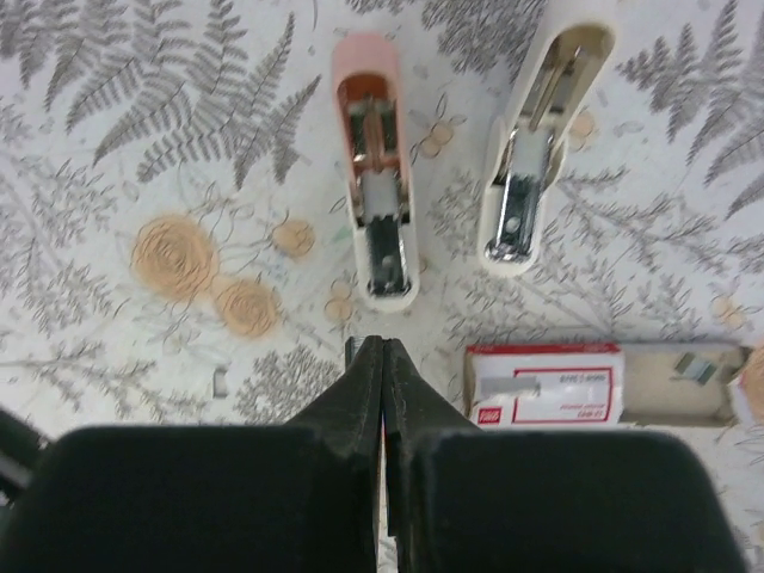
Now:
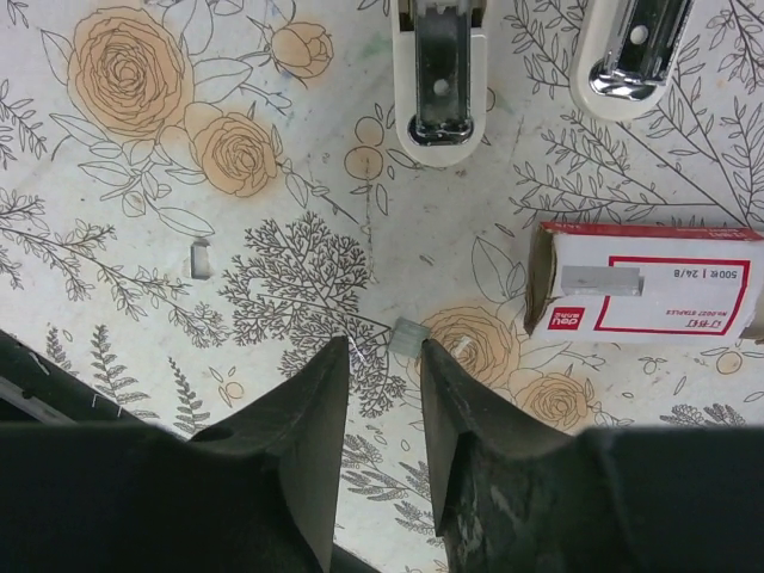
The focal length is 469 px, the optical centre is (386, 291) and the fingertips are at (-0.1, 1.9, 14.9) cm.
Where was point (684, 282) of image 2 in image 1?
[569, 385]
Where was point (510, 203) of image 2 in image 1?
[444, 333]
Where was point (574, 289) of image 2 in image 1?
[491, 394]
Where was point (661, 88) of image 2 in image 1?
[534, 255]
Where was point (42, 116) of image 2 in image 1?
[111, 287]
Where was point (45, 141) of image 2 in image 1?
[111, 304]
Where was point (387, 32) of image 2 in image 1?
[350, 225]
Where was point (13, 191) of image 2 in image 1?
[84, 339]
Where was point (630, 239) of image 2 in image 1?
[527, 356]
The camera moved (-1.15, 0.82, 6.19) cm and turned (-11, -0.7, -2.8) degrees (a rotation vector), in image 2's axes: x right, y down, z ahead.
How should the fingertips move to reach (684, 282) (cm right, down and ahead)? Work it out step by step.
Same point in image 1: (569, 385)
Lens distortion: small
Without the rotation = (569, 385) rotated by (11, 0.7, 2.8) degrees = (569, 303)
Disparity in x = 569 − 684 = -115 px
Pixels from centre = 569 − 386 = 183 px
Depth = (focal length × move right − pixels from centre × move ahead) / disparity = (469 × (-1.15) − 183 × 6.19) / (-115) = (-539.35 − 1132.77) / (-115) = -1672.12 / (-115) = 14.5 cm
Right of the camera = (x − centre x) × depth / focal length = (684 − 386) × 14.5 / 469 = 9.2 cm
Down from the camera = (y − centre y) × depth / focal length = (282 − 291) × 14.5 / 469 = -0.3 cm
Offset = (right, down, depth) − fingertips = (9.2, -0.3, 14.5) − (-0.1, 1.9, 14.9) = (9.3, -2.2, -0.4) cm
Between the fingers? no
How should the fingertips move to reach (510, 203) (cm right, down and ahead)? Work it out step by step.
Same point in image 1: (444, 333)
Lens distortion: small
Without the rotation = (444, 333) rotated by (11, 0.7, 2.8) degrees = (450, 246)
Disparity in x = 450 − 510 = -60 px
Pixels from centre = 450 − 386 = 64 px
Depth = (focal length × move right − pixels from centre × move ahead) / disparity = (469 × (-1.15) − 64 × 6.19) / (-60) = (-539.35 − 396.16) / (-60) = -935.51 / (-60) = 15.6 cm
Right of the camera = (x − centre x) × depth / focal length = (510 − 386) × 15.6 / 469 = 4.1 cm
Down from the camera = (y − centre y) × depth / focal length = (203 − 291) × 15.6 / 469 = -2.9 cm
Offset = (right, down, depth) − fingertips = (4.1, -2.9, 15.6) − (-0.1, 1.9, 14.9) = (4.2, -4.8, 0.7) cm
Between the fingers? no
